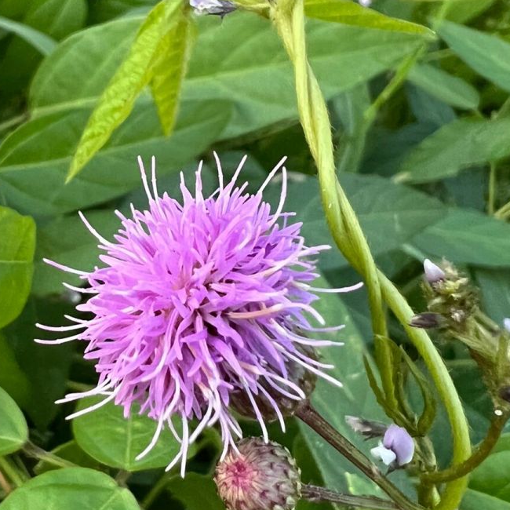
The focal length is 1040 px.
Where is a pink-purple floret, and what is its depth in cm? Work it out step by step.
Pixel: (200, 309)
Opposite edges: (146, 450), (278, 167)
Size in pixels = √((278 − 146)² + (450 − 167)²) = 312 px
Real size ≈ 3.5 cm
Depth = focal length × real size / size in pixels = 1040 × 3.5 / 312 = 11.7 cm
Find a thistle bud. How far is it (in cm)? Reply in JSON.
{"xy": [258, 482], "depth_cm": 11.6}
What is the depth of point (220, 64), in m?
0.160
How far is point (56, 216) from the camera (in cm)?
15.6
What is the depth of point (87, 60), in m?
0.157
